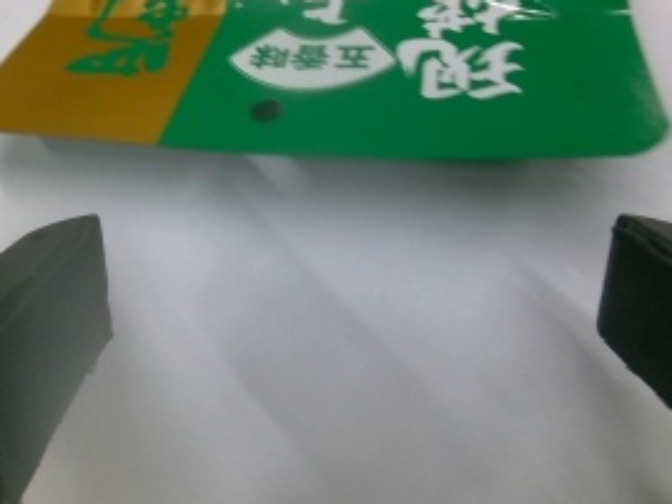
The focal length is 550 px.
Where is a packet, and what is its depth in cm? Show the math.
Position in the image: (312, 28)
Endpoints: (33, 30), (633, 30)
Span in the image = 633 - 33 = 600 px
True span ≈ 15.9 cm
Depth = focal length · true span / span in the image = 550 · 15.9 / 600 = 14.6 cm
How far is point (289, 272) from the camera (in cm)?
12.1
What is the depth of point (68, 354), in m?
0.081
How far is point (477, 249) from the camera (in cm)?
11.7
